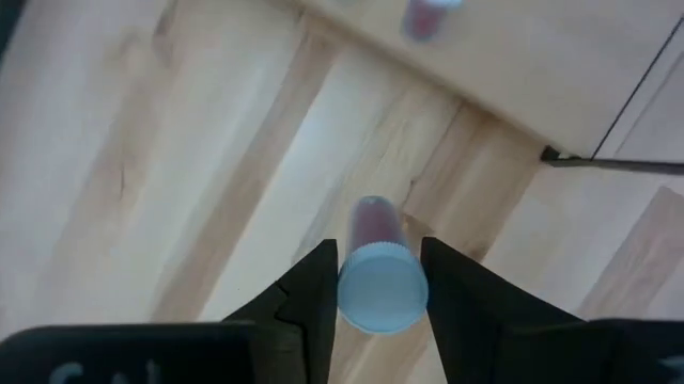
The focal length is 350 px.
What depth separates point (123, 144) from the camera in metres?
0.270

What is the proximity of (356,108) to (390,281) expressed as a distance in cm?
19.3

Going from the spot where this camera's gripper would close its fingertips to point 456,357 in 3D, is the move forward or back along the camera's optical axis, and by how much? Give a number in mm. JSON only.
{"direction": "back", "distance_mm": 33}

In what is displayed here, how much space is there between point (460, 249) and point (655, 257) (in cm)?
15.3

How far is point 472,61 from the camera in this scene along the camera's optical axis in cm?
21.4

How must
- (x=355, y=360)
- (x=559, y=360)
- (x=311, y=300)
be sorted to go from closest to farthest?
(x=559, y=360) → (x=311, y=300) → (x=355, y=360)

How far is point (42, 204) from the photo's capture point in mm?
277

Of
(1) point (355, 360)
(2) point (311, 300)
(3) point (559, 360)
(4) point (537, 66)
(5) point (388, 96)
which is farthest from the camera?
(1) point (355, 360)

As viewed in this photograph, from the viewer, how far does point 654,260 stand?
269 millimetres

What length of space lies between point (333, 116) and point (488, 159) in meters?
0.123

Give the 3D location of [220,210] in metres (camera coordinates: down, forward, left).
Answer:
(0.012, 0.274, 0.099)

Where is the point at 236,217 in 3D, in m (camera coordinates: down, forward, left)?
(0.017, 0.274, 0.086)

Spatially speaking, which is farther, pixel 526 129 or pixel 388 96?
pixel 388 96

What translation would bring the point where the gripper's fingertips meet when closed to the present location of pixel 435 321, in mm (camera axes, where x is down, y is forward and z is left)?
(14, -20, -13)

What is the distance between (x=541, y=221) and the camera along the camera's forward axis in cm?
26.8

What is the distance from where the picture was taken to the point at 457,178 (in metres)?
0.266

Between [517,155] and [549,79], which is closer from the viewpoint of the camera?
[549,79]

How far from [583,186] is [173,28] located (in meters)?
0.335

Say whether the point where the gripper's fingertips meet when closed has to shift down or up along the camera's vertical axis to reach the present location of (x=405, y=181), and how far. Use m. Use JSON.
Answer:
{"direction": "up", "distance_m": 0.030}

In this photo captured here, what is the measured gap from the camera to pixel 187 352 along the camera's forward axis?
0.117 feet

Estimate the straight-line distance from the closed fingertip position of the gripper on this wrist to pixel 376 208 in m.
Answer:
0.031

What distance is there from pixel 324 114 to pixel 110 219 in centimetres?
19.2

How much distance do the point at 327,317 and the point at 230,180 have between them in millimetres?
211

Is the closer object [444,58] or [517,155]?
[444,58]

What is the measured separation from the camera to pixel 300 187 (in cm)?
27.0

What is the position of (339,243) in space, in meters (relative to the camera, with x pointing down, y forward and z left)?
(0.038, 0.274, 0.005)

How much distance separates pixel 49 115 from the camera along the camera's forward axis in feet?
0.884
